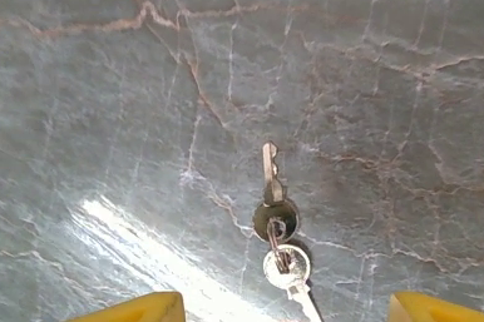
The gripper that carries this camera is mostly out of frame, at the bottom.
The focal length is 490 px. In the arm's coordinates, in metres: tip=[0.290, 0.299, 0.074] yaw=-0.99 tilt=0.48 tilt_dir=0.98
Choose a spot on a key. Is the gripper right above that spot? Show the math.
Key: at (275, 217)
Where the gripper would land: (323, 243)
Offset right in the picture: about -0.015 m
Offset up in the picture: about 0.008 m
Picture right, in the arm's axes = (cos(yaw), sin(yaw)) = (cos(-0.99), sin(-0.99)) = (0.549, -0.836)
Picture up, in the arm's axes = (-sin(yaw), cos(yaw)) = (0.836, 0.549)
Move = offset right * picture right + offset up * picture up = -0.015 * (0.549, -0.836) + 0.008 * (0.836, 0.549) = (-0.002, 0.017) m
Goal = tip + move = (0.290, 0.299) + (-0.002, 0.017) = (0.288, 0.316) m
Length of the move = sqrt((-0.002)^2 + 0.017^2) = 0.017 m
Lined up (within 0.02 m)? 0.017 < 0.02, so yes
